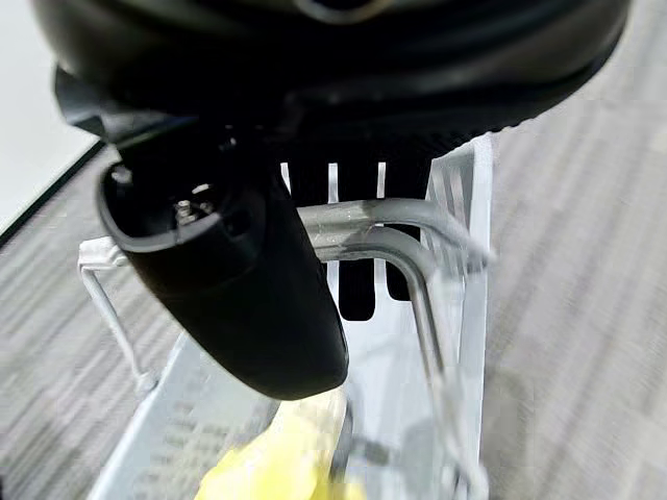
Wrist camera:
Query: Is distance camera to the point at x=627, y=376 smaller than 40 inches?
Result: Yes.
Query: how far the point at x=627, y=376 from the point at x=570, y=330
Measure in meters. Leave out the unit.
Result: 0.098
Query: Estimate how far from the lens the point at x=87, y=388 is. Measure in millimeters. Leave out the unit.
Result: 837
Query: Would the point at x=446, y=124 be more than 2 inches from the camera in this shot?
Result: Yes.
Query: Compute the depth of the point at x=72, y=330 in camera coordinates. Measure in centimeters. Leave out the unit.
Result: 96.1
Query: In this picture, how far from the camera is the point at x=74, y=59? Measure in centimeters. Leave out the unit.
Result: 4.4
